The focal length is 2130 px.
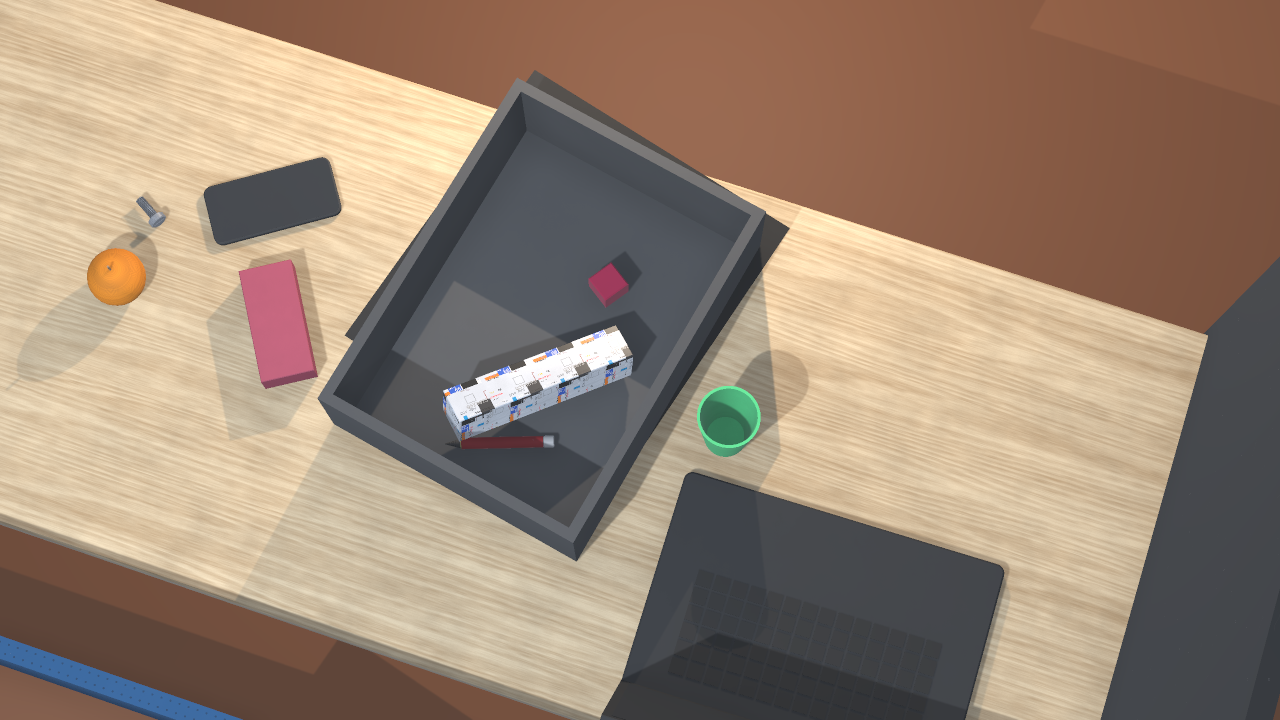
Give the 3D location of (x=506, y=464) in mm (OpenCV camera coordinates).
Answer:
(-142, 111, 2267)

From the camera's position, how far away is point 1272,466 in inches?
70.85

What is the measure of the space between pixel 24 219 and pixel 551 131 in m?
0.587

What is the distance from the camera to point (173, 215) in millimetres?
2340

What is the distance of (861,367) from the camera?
2.297m

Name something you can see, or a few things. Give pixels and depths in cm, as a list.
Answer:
- laptop [802,617]: 221.8 cm
- cube [608,285]: 228.4 cm

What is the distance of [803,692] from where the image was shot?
2.198m

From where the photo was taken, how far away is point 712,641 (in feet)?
7.257

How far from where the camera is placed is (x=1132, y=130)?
301.0 cm

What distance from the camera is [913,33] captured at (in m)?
3.047

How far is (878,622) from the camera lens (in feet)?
7.273

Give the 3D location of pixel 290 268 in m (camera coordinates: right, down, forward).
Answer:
(-0.376, -0.098, 2.292)

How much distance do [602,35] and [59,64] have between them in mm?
901

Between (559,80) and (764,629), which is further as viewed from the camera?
(559,80)

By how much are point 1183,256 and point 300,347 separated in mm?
1321

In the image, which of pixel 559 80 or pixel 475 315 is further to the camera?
pixel 559 80

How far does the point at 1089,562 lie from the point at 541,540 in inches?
22.71
